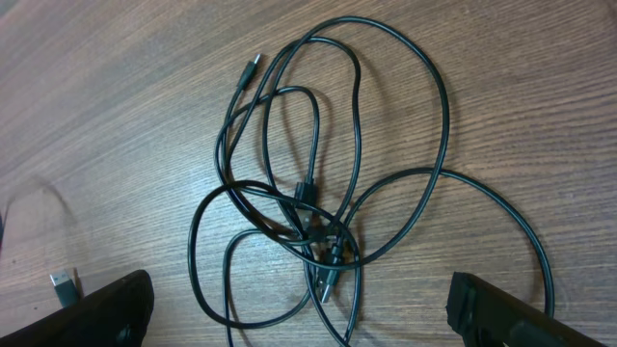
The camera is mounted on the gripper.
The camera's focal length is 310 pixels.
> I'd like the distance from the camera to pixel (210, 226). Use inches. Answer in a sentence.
Seen from the camera, pixel (210, 226) lies at a depth of 9.2 inches.
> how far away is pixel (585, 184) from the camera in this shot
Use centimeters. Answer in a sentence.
The camera sees pixel (585, 184) at a depth of 14.2 centimeters.
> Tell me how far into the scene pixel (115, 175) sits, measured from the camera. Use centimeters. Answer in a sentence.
In camera coordinates, pixel (115, 175) has a depth of 29.1 centimeters.
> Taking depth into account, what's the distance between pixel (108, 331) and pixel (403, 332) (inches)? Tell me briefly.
Straight-line distance, pixel (108, 331) to pixel (403, 332): 5.7 inches.
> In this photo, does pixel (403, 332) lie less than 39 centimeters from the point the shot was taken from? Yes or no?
Yes
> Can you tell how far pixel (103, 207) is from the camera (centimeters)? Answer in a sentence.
The range from the camera to pixel (103, 207) is 29.2 centimeters.
